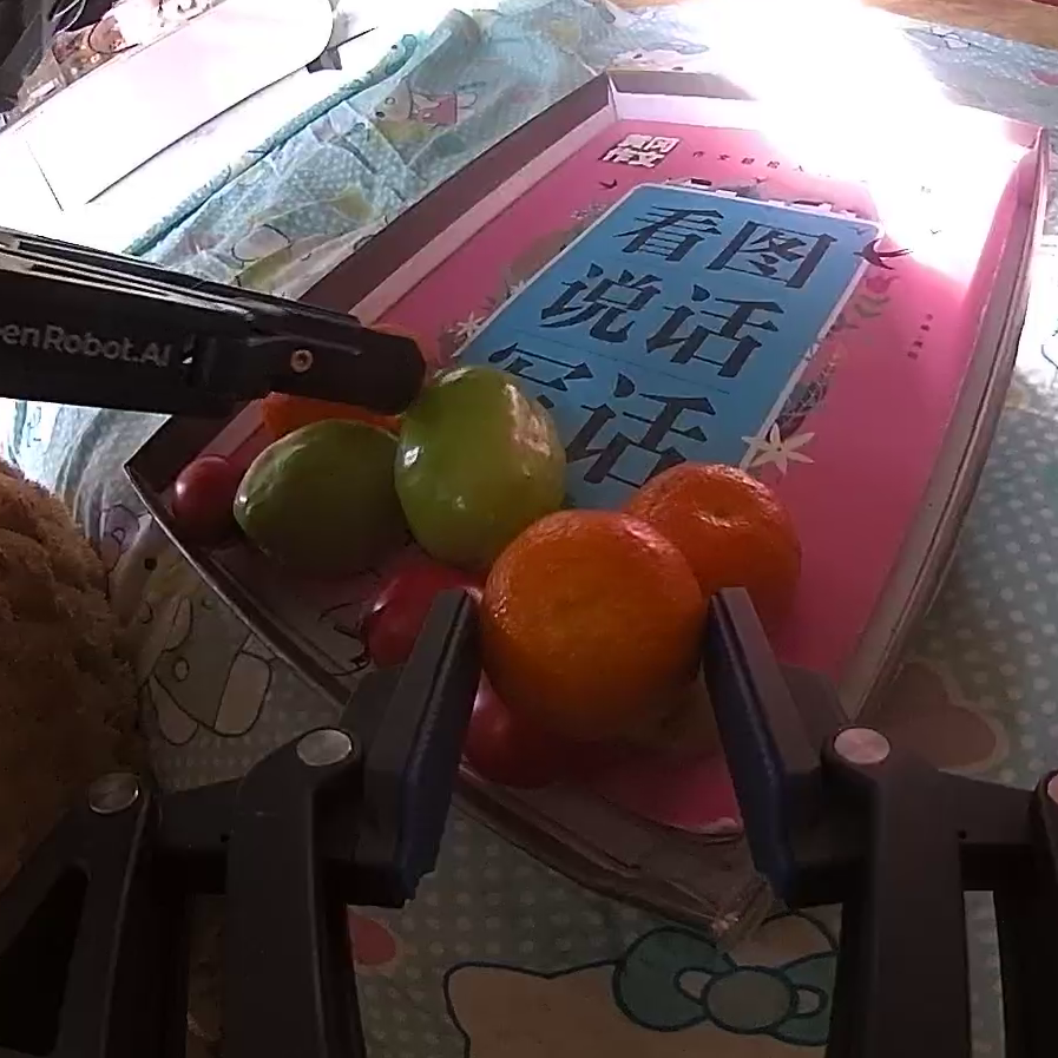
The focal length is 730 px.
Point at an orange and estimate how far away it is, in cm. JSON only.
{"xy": [592, 605], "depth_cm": 10.4}
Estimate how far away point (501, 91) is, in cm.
44.1
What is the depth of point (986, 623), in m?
0.149
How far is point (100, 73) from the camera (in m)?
0.843
